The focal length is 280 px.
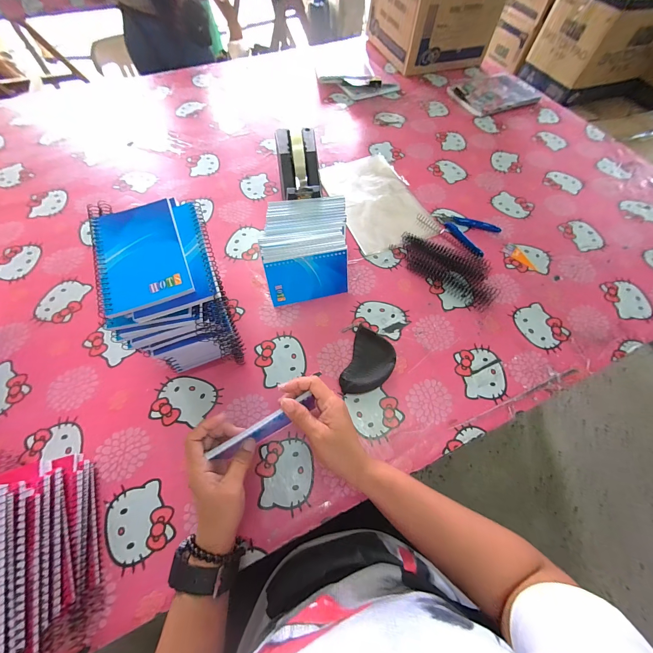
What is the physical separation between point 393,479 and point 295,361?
0.21 m

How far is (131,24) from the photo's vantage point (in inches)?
45.63

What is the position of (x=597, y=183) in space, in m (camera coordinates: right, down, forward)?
(0.617, -0.326, 0.627)

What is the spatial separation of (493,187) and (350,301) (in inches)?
17.50

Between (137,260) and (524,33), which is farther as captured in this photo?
(524,33)

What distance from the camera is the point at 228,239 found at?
52.8cm

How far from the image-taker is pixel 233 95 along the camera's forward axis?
779 millimetres

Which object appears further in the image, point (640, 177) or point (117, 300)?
point (640, 177)

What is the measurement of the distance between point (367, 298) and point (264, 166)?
0.41 metres

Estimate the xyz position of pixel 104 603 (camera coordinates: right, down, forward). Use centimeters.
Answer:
(-24.0, 30.0, 29.8)

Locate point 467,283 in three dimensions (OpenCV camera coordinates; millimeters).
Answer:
(249, -76, 487)

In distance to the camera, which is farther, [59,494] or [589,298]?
[589,298]

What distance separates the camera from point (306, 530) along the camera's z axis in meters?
0.33

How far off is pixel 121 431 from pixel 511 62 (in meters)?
2.45

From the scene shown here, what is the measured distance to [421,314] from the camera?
18.35 inches

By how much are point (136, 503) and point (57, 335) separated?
0.29 m

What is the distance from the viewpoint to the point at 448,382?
1.364ft

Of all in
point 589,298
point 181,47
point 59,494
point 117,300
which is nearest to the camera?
point 117,300

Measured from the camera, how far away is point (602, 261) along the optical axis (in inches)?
20.53

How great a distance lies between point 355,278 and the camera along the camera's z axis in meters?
0.49

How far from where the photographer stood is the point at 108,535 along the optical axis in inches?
12.82

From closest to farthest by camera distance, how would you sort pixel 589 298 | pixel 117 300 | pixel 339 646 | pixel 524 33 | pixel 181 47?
pixel 339 646, pixel 117 300, pixel 589 298, pixel 181 47, pixel 524 33

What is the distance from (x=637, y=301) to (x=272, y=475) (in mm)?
671
